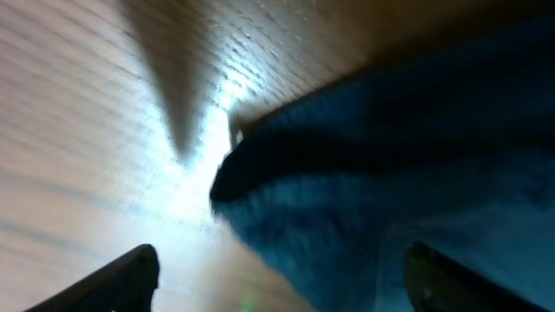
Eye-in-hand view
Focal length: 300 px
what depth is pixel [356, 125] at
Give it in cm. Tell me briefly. The depth is 9.5 cm.
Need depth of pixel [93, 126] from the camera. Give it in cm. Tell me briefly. Maybe 9.7 cm.
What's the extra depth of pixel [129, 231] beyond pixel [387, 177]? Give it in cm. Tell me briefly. Approximately 2.9 cm.
